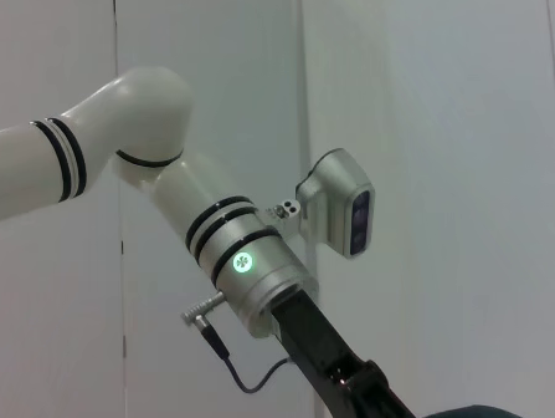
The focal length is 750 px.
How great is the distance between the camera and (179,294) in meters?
1.50

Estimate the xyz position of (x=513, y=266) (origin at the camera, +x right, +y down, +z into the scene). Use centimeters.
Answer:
(26.3, 6.5, 82.8)

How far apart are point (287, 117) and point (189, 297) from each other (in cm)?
42.1

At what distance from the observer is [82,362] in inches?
57.32

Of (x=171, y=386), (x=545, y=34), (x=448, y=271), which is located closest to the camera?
(x=545, y=34)

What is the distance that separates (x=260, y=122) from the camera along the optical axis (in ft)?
5.13

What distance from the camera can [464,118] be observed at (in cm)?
91.9

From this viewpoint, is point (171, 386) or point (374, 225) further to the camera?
point (171, 386)

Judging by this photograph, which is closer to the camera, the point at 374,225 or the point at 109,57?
the point at 374,225

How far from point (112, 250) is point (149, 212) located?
0.336ft

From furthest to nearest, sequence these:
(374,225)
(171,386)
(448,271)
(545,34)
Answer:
(171,386)
(374,225)
(448,271)
(545,34)

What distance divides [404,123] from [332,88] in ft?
1.11

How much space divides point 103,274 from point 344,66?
61.1cm

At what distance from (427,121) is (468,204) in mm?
155

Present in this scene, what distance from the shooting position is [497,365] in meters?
0.87

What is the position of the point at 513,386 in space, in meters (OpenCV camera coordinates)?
(0.265, 0.199, 0.837)

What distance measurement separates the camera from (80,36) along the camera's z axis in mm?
1544

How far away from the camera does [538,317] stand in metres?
0.79

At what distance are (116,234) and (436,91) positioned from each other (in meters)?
0.76

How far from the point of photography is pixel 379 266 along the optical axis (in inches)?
46.91

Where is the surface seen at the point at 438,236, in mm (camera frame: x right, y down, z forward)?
(215, 37, 992)

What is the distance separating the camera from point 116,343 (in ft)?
4.82

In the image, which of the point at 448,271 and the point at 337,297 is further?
the point at 337,297
